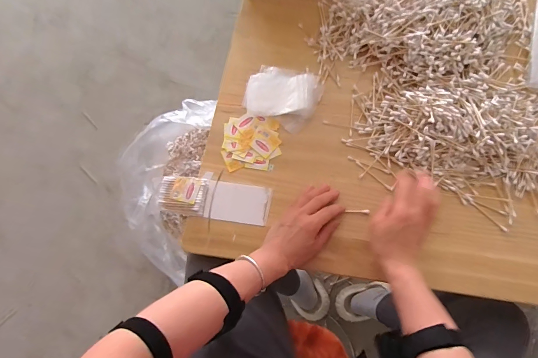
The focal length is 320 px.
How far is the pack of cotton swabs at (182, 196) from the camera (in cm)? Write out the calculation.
Edges: (158, 196), (210, 196)
Physical size ≈ 8.0 cm
Apparent size = 210 - 158 = 52 px
Distance = focal length · physical size / apparent size = 320 · 8.0 / 52 = 49.2 cm
